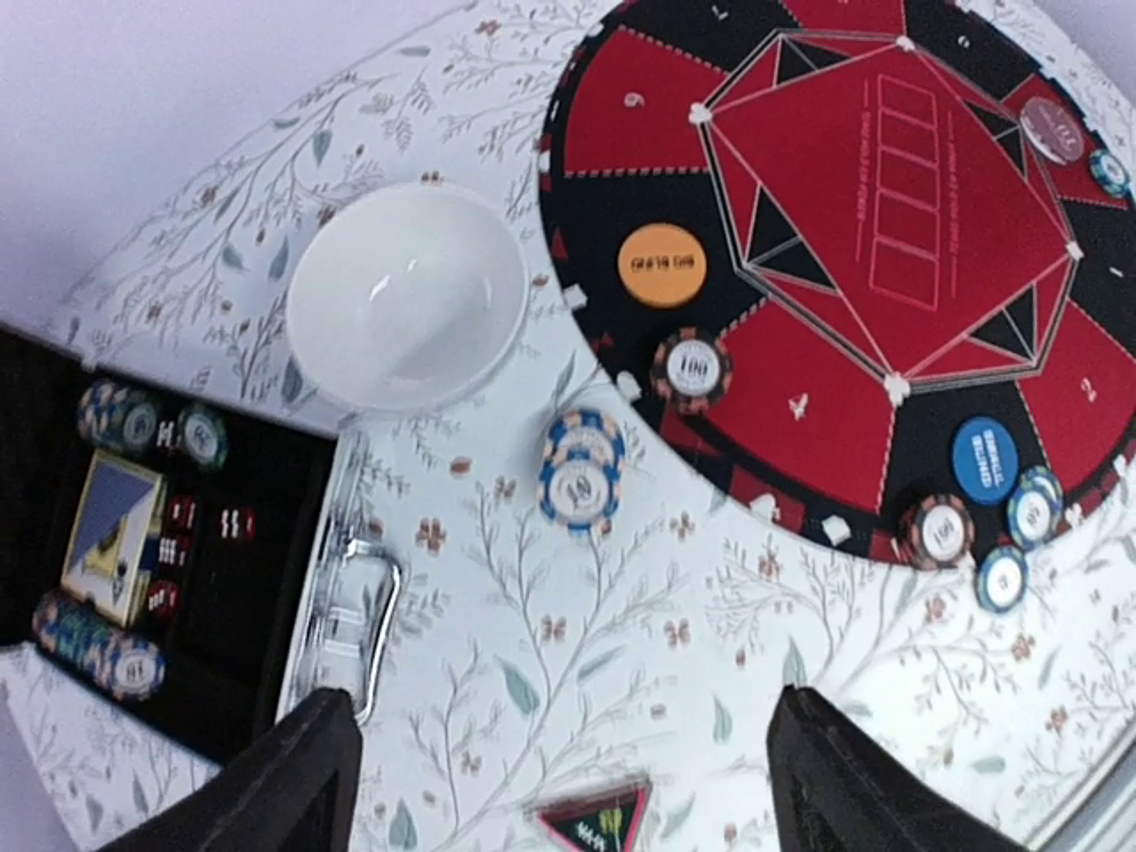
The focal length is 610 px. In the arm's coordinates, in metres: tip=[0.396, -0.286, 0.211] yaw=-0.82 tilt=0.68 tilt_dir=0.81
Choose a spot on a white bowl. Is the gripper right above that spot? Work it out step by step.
White bowl: at (409, 297)
Spot straight below the gripper: (585, 615)
Error right in the image ~ -0.091 m
Error up in the image ~ 0.162 m
Image right, in the arm's axes = (cos(yaw), sin(yaw)) = (cos(-0.82), sin(-0.82)) = (0.682, -0.731)
Image up, in the arm's axes = (-sin(yaw), cos(yaw)) = (0.731, 0.682)
Move = error right * image right + error up * image up = -0.091 * (0.682, -0.731) + 0.162 * (0.731, 0.682) = (0.056, 0.177) m
Goal = tip + move = (0.396, -0.286) + (0.056, 0.177) = (0.452, -0.109) m
Length of the move = sqrt(0.056**2 + 0.177**2) = 0.186 m
Lined up (within 0.02 m)? 0.186 >= 0.02, so no
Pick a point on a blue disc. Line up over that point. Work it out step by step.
Blue disc: at (984, 457)
Spot straight below the gripper: (585, 615)
Error right in the image ~ 0.230 m
Error up in the image ~ 0.073 m
Image right, in the arm's axes = (cos(yaw), sin(yaw)) = (cos(-0.82), sin(-0.82)) = (0.682, -0.731)
Image up, in the arm's axes = (-sin(yaw), cos(yaw)) = (0.731, 0.682)
Move = error right * image right + error up * image up = 0.230 * (0.682, -0.731) + 0.073 * (0.731, 0.682) = (0.210, -0.118) m
Goal = tip + move = (0.396, -0.286) + (0.210, -0.118) = (0.606, -0.404) m
Length of the move = sqrt(0.210**2 + (-0.118)**2) = 0.241 m
Already lined up (within 0.02 m)? 0.241 >= 0.02, so no
